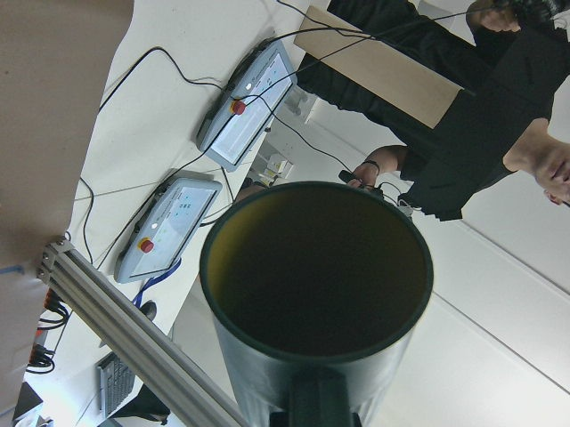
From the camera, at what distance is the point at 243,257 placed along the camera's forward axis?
0.564ft

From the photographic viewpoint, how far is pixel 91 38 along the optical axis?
437 millimetres

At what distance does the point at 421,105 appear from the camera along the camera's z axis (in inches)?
35.35

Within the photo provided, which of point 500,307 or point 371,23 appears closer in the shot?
point 371,23

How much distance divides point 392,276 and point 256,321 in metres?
0.069

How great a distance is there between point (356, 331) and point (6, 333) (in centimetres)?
63.6

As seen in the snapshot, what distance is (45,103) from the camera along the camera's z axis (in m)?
0.441

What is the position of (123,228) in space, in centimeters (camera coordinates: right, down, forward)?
(-35.2, 2.7, 90.1)

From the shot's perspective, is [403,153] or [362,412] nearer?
[362,412]

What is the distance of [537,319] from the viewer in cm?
211.1

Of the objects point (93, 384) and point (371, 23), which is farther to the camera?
point (93, 384)

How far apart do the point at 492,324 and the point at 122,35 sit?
2.310 meters

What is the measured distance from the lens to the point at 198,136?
91.1 centimetres

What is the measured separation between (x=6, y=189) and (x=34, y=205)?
5.0 cm

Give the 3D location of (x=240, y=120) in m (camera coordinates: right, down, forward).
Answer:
(-0.103, -0.222, 0.962)

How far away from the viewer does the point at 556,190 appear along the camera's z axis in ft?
3.933

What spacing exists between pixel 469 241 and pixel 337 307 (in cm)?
219.2

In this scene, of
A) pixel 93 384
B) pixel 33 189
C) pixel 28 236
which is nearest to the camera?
pixel 33 189

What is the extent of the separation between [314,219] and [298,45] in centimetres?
90.9

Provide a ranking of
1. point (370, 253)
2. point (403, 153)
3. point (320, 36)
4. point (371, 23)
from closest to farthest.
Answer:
1. point (370, 253)
2. point (320, 36)
3. point (371, 23)
4. point (403, 153)

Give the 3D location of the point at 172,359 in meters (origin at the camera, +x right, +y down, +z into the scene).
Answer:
(-0.142, 0.181, 0.519)

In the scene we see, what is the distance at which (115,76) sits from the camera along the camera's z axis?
62.8 cm

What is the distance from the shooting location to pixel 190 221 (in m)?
1.073
